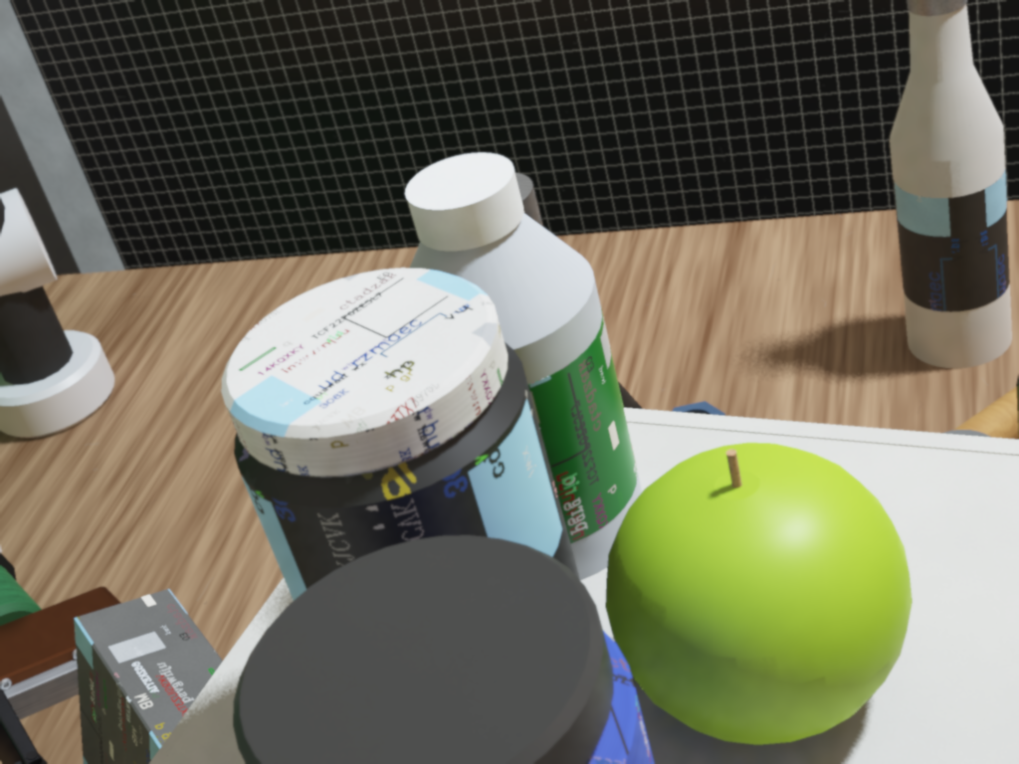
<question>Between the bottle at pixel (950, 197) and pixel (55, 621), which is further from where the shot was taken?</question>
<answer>the bottle at pixel (950, 197)</answer>
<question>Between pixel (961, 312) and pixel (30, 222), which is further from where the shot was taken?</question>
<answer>pixel (30, 222)</answer>
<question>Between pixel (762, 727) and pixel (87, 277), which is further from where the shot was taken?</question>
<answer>pixel (87, 277)</answer>
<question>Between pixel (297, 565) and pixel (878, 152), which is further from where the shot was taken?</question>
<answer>pixel (878, 152)</answer>
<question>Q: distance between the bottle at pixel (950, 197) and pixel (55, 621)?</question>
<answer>50.9 cm</answer>
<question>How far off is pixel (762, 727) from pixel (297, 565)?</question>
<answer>11.8 cm</answer>
